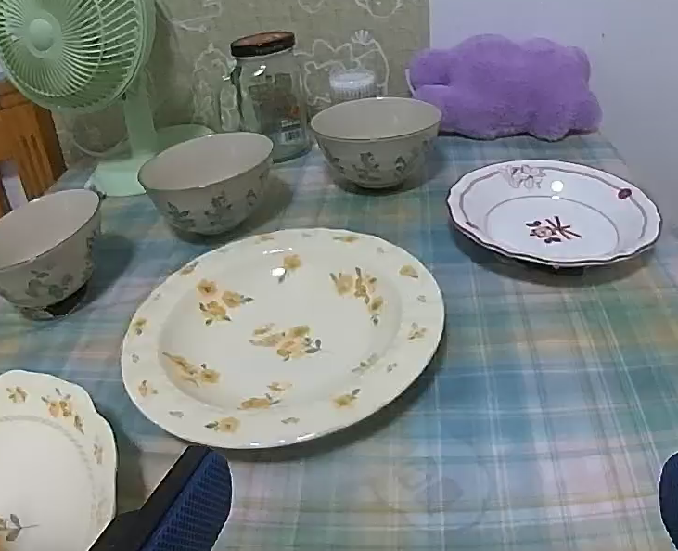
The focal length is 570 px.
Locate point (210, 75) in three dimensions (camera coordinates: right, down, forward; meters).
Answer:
(-0.182, -0.268, 0.731)

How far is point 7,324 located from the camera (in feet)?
1.48

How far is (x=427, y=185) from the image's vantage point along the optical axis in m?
0.56

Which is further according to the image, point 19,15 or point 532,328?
point 19,15

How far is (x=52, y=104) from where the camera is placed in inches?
22.54

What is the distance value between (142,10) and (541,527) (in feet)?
1.78

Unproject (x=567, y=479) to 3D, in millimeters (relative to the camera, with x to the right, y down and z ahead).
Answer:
(116, 107, 266)

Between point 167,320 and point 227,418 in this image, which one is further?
point 167,320

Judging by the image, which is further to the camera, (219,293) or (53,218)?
(53,218)

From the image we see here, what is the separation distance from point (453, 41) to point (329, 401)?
549 millimetres

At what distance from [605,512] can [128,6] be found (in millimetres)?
565

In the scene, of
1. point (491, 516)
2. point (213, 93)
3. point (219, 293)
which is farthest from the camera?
point (213, 93)

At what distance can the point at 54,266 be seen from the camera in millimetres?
401

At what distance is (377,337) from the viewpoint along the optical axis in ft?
1.18

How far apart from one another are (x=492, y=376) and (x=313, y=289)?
0.15 meters

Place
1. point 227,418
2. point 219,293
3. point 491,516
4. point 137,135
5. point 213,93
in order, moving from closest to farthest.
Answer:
point 491,516 → point 227,418 → point 219,293 → point 137,135 → point 213,93

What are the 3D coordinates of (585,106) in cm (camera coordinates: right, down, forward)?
(28.6, -20.6, 61.3)

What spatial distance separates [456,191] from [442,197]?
6.3 centimetres

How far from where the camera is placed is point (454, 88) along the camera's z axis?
2.095 feet

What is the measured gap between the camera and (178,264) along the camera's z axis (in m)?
0.49

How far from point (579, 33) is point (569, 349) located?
499 millimetres

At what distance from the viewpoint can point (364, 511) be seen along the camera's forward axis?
0.27 metres

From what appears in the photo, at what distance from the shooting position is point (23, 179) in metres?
0.80
